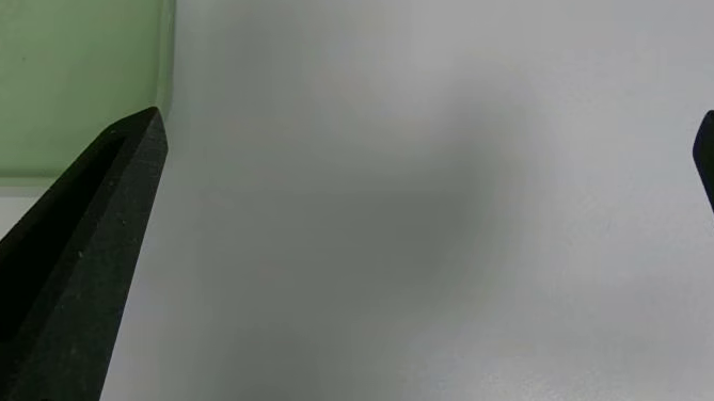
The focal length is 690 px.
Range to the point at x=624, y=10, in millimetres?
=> 241 mm
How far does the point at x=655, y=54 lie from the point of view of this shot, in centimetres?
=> 23.9 cm
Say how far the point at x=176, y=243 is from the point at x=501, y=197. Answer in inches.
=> 4.6 in
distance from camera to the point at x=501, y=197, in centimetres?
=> 24.0 cm
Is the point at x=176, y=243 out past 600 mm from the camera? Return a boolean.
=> False
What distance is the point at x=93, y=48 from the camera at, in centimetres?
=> 25.9 cm
